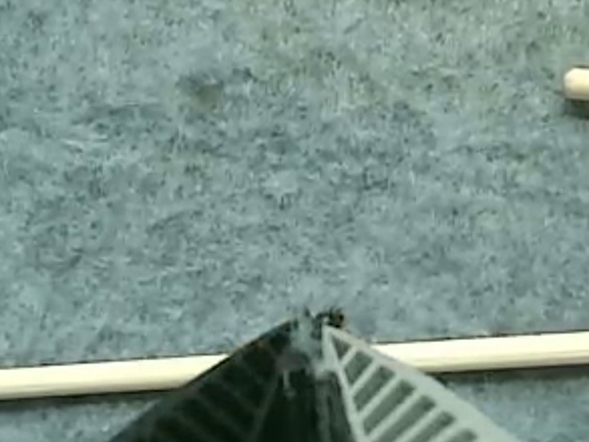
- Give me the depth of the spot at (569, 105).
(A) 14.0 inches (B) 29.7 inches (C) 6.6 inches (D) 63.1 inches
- (C) 6.6 inches
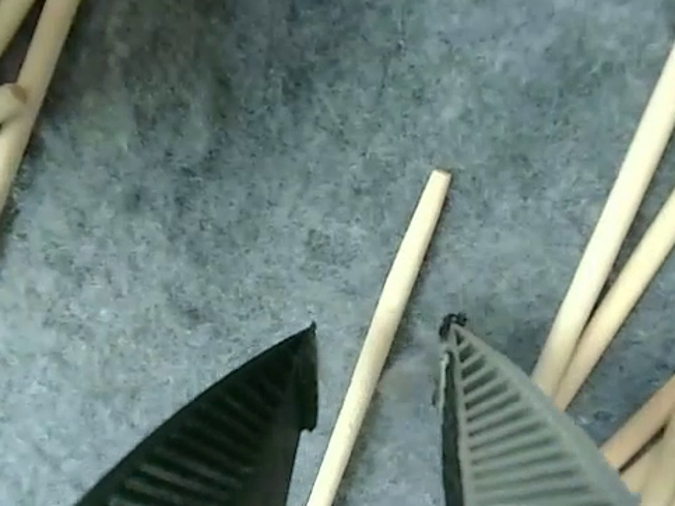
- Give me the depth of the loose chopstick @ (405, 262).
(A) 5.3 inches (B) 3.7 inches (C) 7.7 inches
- (A) 5.3 inches
